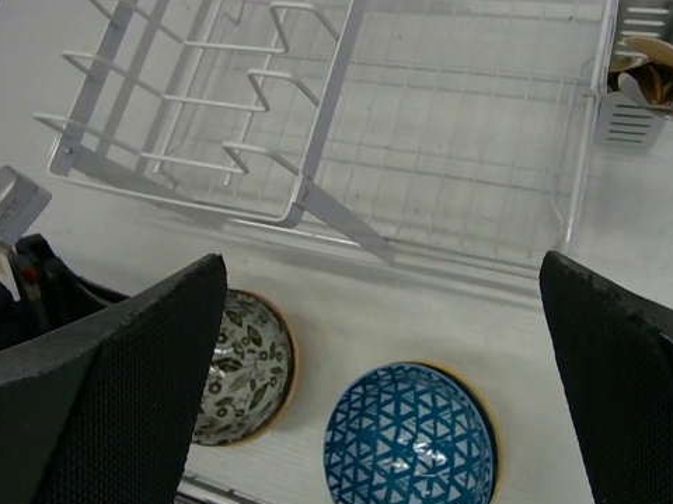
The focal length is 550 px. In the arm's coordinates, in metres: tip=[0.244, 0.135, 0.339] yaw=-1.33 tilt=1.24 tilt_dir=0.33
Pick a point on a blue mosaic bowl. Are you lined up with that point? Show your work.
Blue mosaic bowl: at (410, 440)
Spot straight below the gripper: (493, 341)
Offset right in the image ≈ -0.059 m
Offset up in the image ≈ -0.071 m
Image right, in the arm's axes = (cos(yaw), sin(yaw)) = (cos(-1.33), sin(-1.33)) = (0.238, -0.971)
Image up, in the arm's axes = (-sin(yaw), cos(yaw)) = (0.971, 0.238)
Move = offset right × image right + offset up × image up = -0.059 × (0.238, -0.971) + (-0.071) × (0.971, 0.238) = (-0.083, 0.040) m
New position = tip + move = (0.244, 0.135) + (-0.083, 0.040) = (0.161, 0.175) m
Distance to move = √((-0.083)² + 0.040²) = 0.092 m
Lined up (within 0.02 m)? 0.092 ≥ 0.02, so no
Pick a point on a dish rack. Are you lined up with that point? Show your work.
Dish rack: at (347, 121)
Spot straight below the gripper: (493, 341)
Offset right in the image ≈ -0.128 m
Offset up in the image ≈ 0.212 m
Image right, in the arm's axes = (cos(yaw), sin(yaw)) = (cos(-1.33), sin(-1.33)) = (0.238, -0.971)
Image up, in the arm's axes = (-sin(yaw), cos(yaw)) = (0.971, 0.238)
Move = offset right × image right + offset up × image up = -0.128 × (0.238, -0.971) + 0.212 × (0.971, 0.238) = (0.175, 0.175) m
New position = tip + move = (0.244, 0.135) + (0.175, 0.175) = (0.419, 0.310) m
Distance to move = √(0.175² + 0.175²) = 0.247 m
Lined up (within 0.02 m)? 0.247 ≥ 0.02, so no
